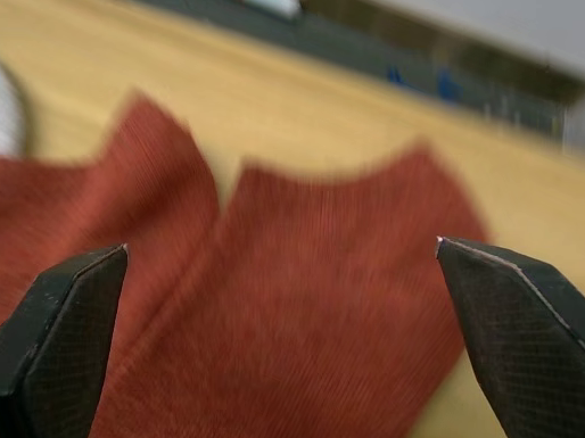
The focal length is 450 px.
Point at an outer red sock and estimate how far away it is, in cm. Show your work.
Location: (302, 346)
Edge pixels: (186, 275), (414, 421)
Span in the image = sqrt((414 - 186)^2 + (421 - 275)^2) = 271 px
Real span: about 8.4 cm
Depth = focal length * real span / span in the image = 450 * 8.4 / 271 = 13.9 cm
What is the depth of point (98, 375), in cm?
8.2
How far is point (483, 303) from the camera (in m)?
0.086
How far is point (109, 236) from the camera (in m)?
0.159
